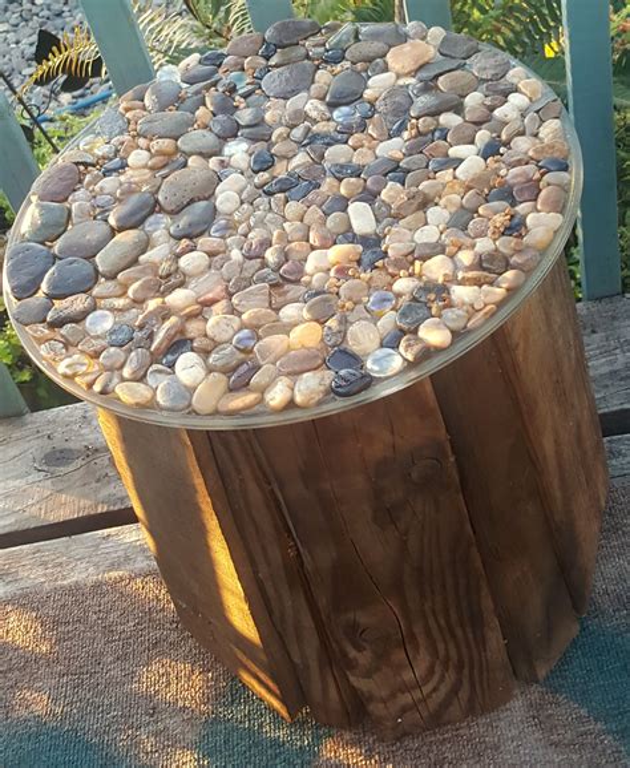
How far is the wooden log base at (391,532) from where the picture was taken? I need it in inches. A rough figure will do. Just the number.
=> 52
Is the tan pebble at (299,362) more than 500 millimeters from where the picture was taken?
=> Yes.
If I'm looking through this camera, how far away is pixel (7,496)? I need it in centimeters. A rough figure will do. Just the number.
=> 178
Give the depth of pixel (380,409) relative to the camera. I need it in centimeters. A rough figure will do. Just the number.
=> 125
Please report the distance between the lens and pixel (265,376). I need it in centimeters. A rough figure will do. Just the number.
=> 122
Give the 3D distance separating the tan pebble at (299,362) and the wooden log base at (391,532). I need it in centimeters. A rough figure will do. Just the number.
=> 19
